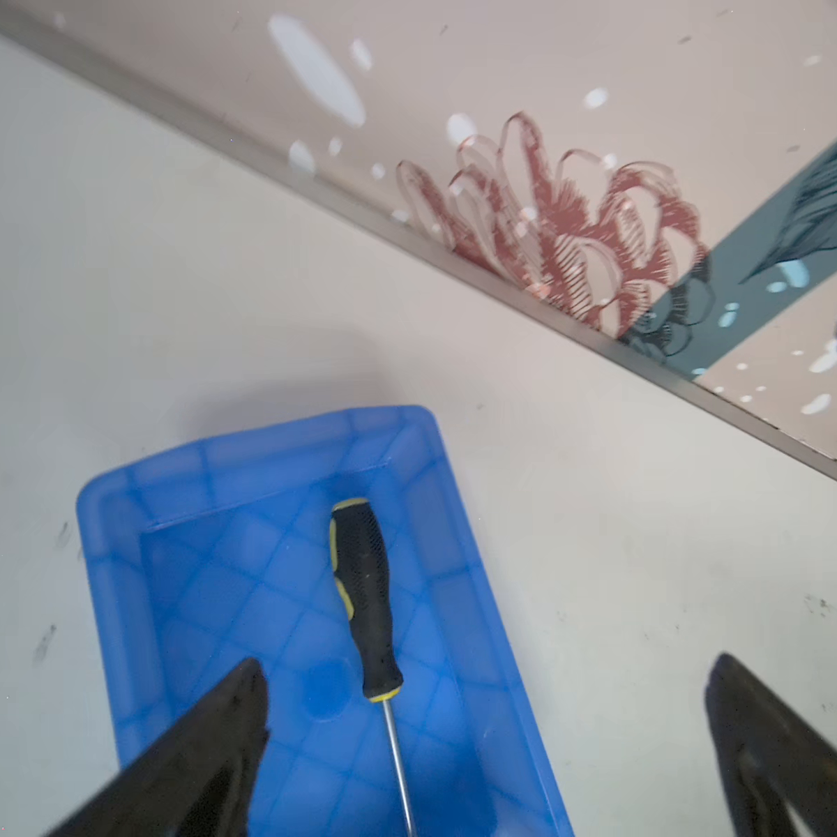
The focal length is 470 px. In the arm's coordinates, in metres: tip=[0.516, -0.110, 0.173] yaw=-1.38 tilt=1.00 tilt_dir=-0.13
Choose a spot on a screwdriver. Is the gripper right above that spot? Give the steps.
Screwdriver: at (365, 601)
Spot straight below the gripper: (339, 663)
Error right in the picture ≈ 0.004 m
Error up in the picture ≈ 0.024 m
Picture right, in the arm's axes = (cos(yaw), sin(yaw)) = (cos(-1.38), sin(-1.38)) = (0.190, -0.982)
Picture up, in the arm's axes = (-sin(yaw), cos(yaw)) = (0.982, 0.190)
Move = error right * picture right + error up * picture up = 0.004 * (0.190, -0.982) + 0.024 * (0.982, 0.190) = (0.024, 0.001) m
Target = tip + move = (0.516, -0.110) + (0.024, 0.001) = (0.540, -0.109) m
Distance to move = sqrt(0.024^2 + 0.001^2) = 0.024 m
Lined up (within 0.02 m)? 0.024 >= 0.02, so no
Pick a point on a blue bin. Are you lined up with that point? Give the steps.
Blue bin: at (107, 580)
Spot straight below the gripper: (339, 663)
Error right in the picture ≈ -0.087 m
Error up in the picture ≈ 0.024 m
Picture right, in the arm's axes = (cos(yaw), sin(yaw)) = (cos(-1.38), sin(-1.38)) = (0.190, -0.982)
Picture up, in the arm's axes = (-sin(yaw), cos(yaw)) = (0.982, 0.190)
Move = error right * picture right + error up * picture up = -0.087 * (0.190, -0.982) + 0.024 * (0.982, 0.190) = (0.007, 0.090) m
Target = tip + move = (0.516, -0.110) + (0.007, 0.090) = (0.523, -0.020) m
Distance to move = sqrt(0.007^2 + 0.090^2) = 0.090 m
Lined up (within 0.02 m)? 0.090 >= 0.02, so no
